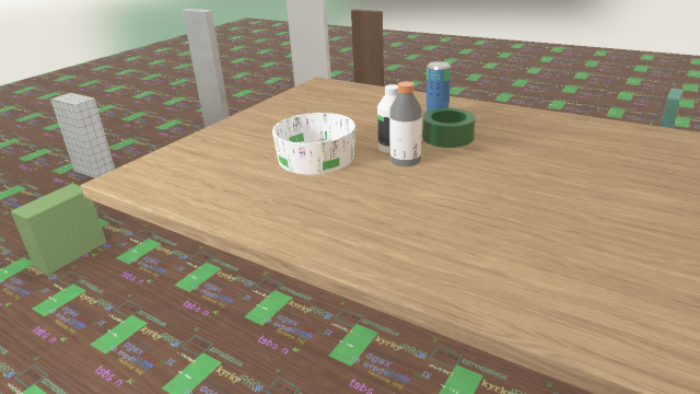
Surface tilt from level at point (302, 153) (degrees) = 86
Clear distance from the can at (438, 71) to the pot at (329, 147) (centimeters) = 21.8
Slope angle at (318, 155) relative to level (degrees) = 86
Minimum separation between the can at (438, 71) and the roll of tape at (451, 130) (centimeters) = 2.1
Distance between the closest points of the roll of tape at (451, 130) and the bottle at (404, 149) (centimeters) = 6.1
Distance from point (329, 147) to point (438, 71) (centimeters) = 33.5
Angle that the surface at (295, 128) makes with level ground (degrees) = 86
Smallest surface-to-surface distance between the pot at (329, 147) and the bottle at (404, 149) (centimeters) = 7.2
